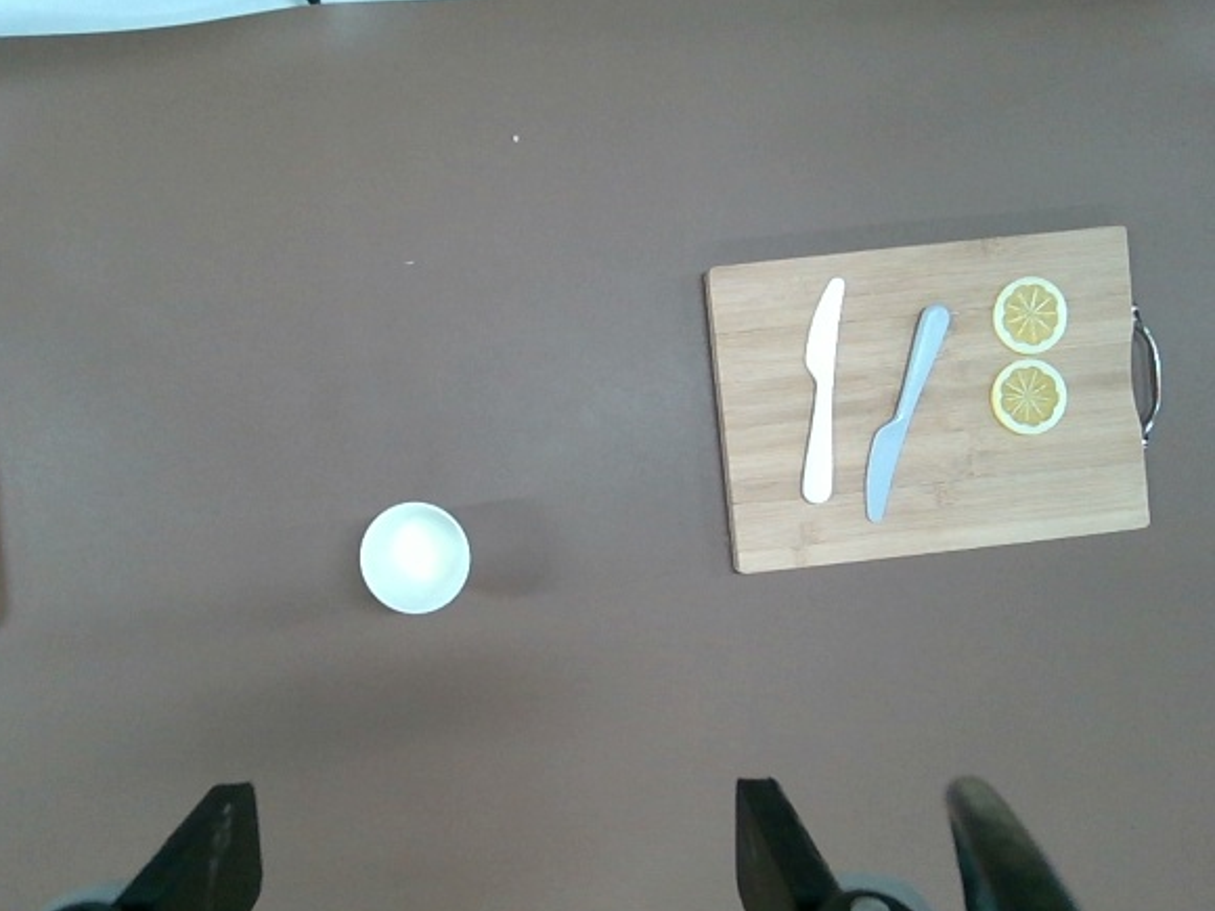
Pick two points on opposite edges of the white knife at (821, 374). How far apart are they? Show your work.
Real size ≈ 16.5 cm
Endpoints: (814, 503), (826, 288)
Size in pixels = √((826 − 814)² + (503 − 288)²) = 215 px
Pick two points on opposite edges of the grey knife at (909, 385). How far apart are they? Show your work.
Real size ≈ 16.5 cm
Endpoints: (867, 511), (937, 307)
Size in pixels = √((937 − 867)² + (511 − 307)²) = 216 px
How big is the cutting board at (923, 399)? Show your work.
Real size ≈ 31.9 cm
Endpoints: (721, 421), (1129, 378)
Size in pixels = √((1129 − 721)² + (421 − 378)²) = 410 px
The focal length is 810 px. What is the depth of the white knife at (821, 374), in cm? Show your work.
Distance = focal length × real size / size in pixels = 810 × 16.5 / 215 = 62.2 cm
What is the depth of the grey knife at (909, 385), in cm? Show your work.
Distance = focal length × real size / size in pixels = 810 × 16.5 / 216 = 61.9 cm
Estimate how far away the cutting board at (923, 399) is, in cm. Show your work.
Distance = focal length × real size / size in pixels = 810 × 31.9 / 410 = 63.0 cm
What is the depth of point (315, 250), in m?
0.63
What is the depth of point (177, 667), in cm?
63.8
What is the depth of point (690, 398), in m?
0.64
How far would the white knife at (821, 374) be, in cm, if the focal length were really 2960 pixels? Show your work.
Distance = focal length × real size / size in pixels = 2960 × 16.5 / 215 = 227.2 cm
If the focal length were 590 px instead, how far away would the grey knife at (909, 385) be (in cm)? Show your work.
Distance = focal length × real size / size in pixels = 590 × 16.5 / 216 = 45.1 cm
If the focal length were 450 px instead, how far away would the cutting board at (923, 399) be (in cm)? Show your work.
Distance = focal length × real size / size in pixels = 450 × 31.9 / 410 = 35.0 cm
